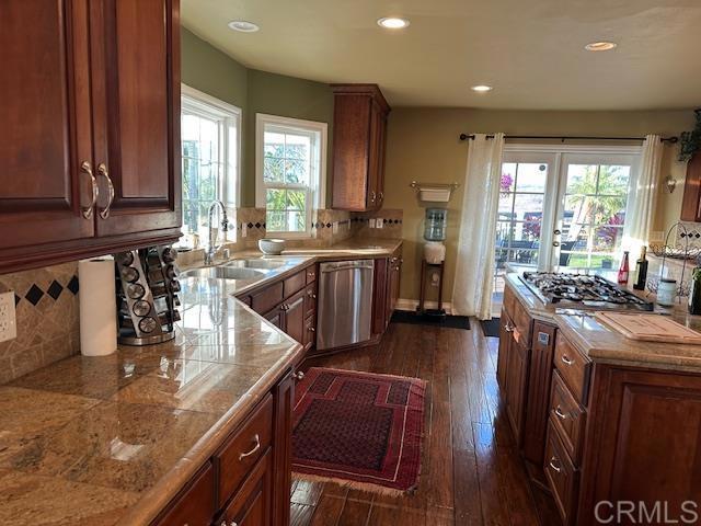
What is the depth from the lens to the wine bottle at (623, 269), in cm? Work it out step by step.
Opposite edges: (625, 250), (622, 284)
Real size parallel to the image plane ≈ 21.7 cm
Size in pixels = √((625 - 622)² + (284 - 250)²) = 34 px
Focal length ≈ 490 px
Depth = focal length × real size / size in pixels = 490 × 21.7 / 34 = 312.7 cm
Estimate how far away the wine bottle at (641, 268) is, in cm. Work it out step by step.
Opposite edges: (644, 245), (638, 290)
Real size parallel to the image plane ≈ 27.0 cm
Size in pixels = √((644 - 638)² + (290 - 245)²) = 45 px
Depth = focal length × real size / size in pixels = 490 × 27.0 / 45 = 294.0 cm
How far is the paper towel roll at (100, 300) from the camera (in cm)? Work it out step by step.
Opposite edges: (96, 258), (98, 356)
Real size parallel to the image plane ≈ 29.1 cm
Size in pixels = √((98 - 96)² + (356 - 258)²) = 98 px
Depth = focal length × real size / size in pixels = 490 × 29.1 / 98 = 145.5 cm
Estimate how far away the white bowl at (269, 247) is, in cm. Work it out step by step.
Opposite edges: (258, 245), (285, 245)
Real size parallel to the image plane ≈ 21.8 cm
Size in pixels = 285 - 258 = 27 px
Depth = focal length × real size / size in pixels = 490 × 21.8 / 27 = 395.6 cm
